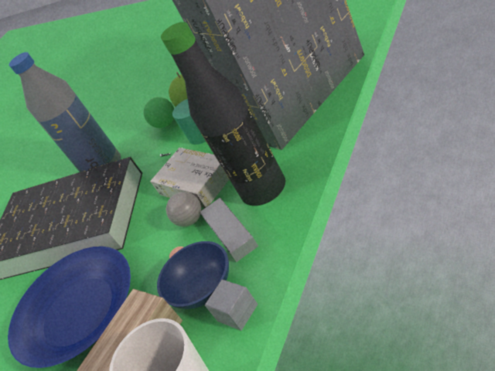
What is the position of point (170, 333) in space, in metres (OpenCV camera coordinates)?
(-0.068, 0.131, 0.542)

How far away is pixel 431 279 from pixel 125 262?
0.79m

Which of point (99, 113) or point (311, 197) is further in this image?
point (99, 113)

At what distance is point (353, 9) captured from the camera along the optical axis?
0.95m

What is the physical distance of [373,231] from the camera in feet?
4.76

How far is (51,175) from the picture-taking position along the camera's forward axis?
0.98 meters

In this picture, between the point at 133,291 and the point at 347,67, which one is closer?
the point at 133,291

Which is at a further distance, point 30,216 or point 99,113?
point 99,113

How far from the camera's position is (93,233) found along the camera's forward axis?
30.15 inches

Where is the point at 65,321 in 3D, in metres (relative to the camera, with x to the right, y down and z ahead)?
(-0.214, 0.161, 0.720)

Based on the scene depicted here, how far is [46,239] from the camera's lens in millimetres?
799

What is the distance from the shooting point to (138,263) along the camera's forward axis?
74.4 cm

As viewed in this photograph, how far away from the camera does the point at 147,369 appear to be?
1.817 feet

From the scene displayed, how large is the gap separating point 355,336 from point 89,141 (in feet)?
2.35

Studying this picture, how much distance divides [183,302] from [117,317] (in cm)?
7.2

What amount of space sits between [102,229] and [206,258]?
158mm

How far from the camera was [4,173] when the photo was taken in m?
1.05
